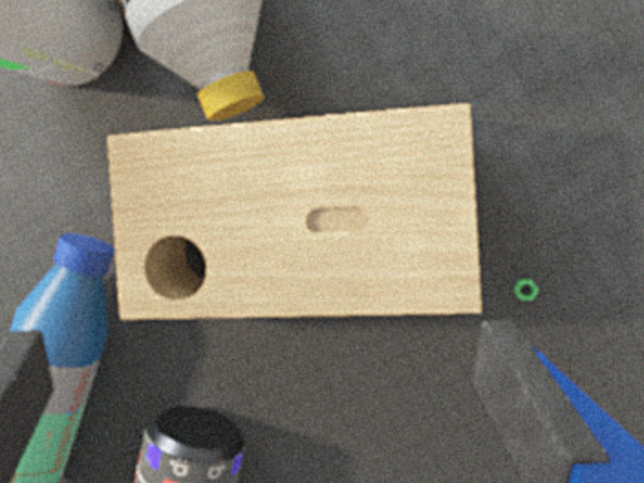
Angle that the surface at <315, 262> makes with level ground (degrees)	0
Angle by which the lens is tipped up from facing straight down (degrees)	9
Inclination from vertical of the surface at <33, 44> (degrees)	0
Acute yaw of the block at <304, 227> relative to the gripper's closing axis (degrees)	3
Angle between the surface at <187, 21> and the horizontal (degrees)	34
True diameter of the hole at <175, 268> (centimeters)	3.2
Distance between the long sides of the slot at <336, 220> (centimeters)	1.2
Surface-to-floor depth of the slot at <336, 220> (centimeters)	0.4
